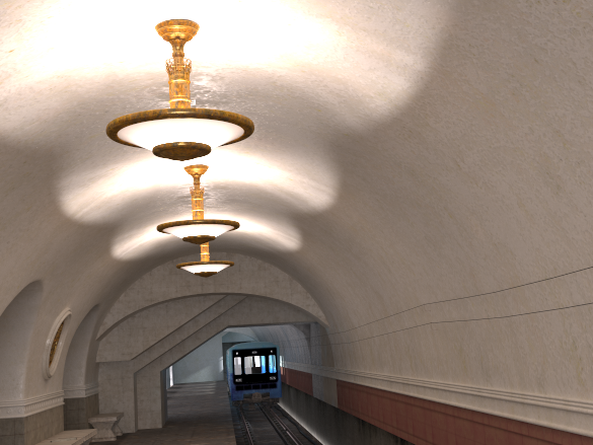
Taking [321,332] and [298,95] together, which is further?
[321,332]

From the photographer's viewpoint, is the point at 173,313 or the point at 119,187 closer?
the point at 119,187

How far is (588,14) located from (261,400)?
1440 inches

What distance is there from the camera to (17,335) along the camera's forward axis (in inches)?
526

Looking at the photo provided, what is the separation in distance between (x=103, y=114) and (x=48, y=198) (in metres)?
2.05

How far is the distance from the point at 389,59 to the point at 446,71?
19.0 inches

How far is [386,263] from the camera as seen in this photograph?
11663mm

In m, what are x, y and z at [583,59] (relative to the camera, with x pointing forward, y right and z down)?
(4.57, 1.47, -0.84)

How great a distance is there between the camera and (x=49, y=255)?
11.8 m

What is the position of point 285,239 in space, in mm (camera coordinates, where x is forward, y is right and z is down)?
(15996, -197, 306)

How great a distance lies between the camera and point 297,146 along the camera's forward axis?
30.8 ft

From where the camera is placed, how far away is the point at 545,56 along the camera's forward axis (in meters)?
4.82

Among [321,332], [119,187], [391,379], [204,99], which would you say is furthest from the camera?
[321,332]

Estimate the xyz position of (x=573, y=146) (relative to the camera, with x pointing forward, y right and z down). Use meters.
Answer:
(5.33, 1.65, -0.45)

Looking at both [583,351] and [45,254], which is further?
[45,254]

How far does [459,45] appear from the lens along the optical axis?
5.37 m

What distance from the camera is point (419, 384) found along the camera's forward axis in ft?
39.6

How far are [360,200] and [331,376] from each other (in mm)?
12270

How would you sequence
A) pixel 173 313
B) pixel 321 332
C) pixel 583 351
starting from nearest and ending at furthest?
1. pixel 583 351
2. pixel 173 313
3. pixel 321 332

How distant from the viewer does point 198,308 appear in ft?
69.5

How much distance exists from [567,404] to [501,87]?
109 inches

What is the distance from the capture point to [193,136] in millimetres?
5961

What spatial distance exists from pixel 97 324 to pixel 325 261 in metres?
6.51
